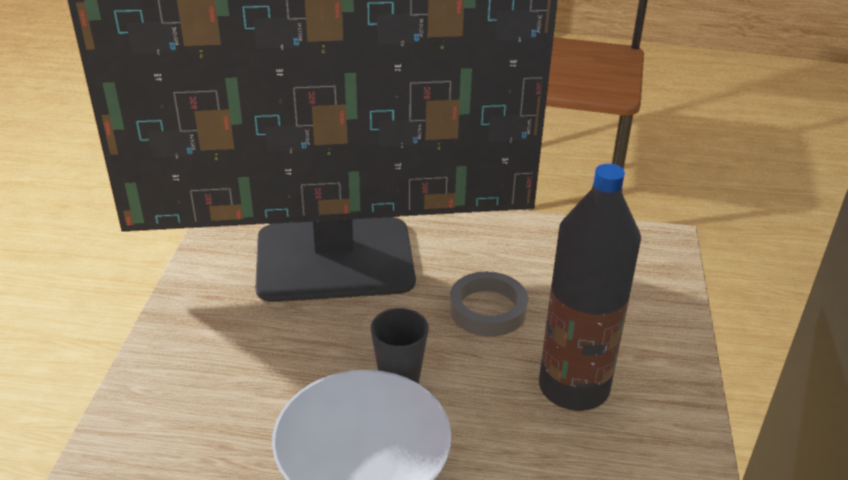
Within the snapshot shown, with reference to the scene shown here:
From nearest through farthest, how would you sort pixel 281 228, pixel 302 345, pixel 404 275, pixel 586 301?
pixel 586 301 < pixel 302 345 < pixel 404 275 < pixel 281 228

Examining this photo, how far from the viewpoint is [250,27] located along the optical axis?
1073 millimetres

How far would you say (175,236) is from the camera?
112.13 inches

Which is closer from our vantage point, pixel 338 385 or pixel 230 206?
pixel 338 385

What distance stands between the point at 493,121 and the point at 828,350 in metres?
0.612

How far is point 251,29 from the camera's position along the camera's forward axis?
107.5 centimetres

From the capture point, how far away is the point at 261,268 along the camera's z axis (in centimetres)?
127.2

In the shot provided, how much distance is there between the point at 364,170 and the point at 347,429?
0.350 metres

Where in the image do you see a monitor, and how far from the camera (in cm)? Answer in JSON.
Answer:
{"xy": [317, 123], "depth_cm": 116.2}

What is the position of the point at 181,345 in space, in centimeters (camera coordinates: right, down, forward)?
(-30.9, 13.4, 116.3)

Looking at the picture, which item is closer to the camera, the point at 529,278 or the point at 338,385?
the point at 338,385

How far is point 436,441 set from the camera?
1.013 m

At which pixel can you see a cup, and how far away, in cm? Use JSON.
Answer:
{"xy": [400, 334], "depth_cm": 110.8}

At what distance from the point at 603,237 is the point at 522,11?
32.3cm

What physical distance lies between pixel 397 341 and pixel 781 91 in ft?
9.943

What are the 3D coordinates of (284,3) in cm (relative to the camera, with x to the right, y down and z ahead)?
(-16.2, -27.4, 106.0)

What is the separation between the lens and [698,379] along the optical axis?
113.1 cm

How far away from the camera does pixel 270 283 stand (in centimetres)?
124.7

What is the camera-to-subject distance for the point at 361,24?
42.79 inches
